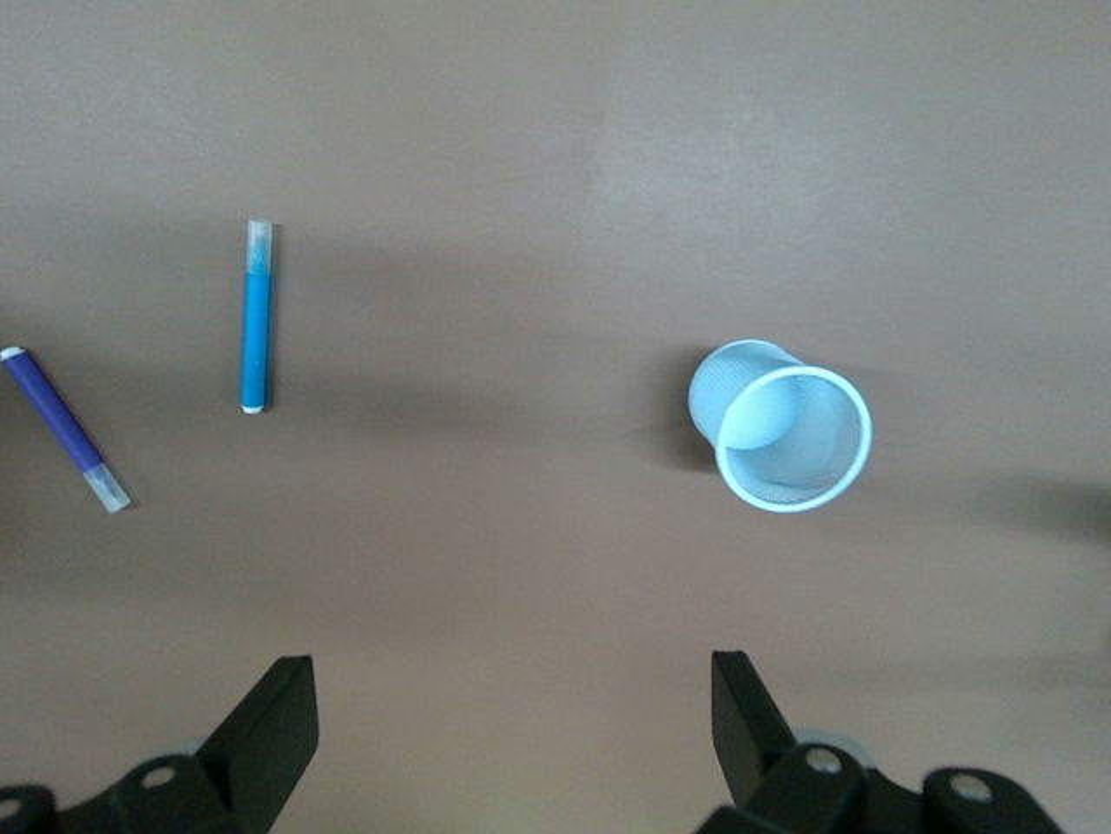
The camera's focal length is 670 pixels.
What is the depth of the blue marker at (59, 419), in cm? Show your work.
Actual size ≈ 13.3 cm
Edge pixels: (9, 348), (122, 508)
Size in the image = √((122 - 9)² + (508 - 348)²) = 196 px
Depth = focal length · actual size / size in the image = 670 · 13.3 / 196 = 45.5 cm
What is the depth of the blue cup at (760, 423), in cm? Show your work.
Actual size ≈ 12.5 cm
Edge pixels: (689, 391), (861, 469)
Size in the image = √((861 - 689)² + (469 - 391)²) = 189 px
Depth = focal length · actual size / size in the image = 670 · 12.5 / 189 = 44.3 cm
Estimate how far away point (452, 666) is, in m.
0.545
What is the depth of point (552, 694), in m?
0.553
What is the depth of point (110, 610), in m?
0.531
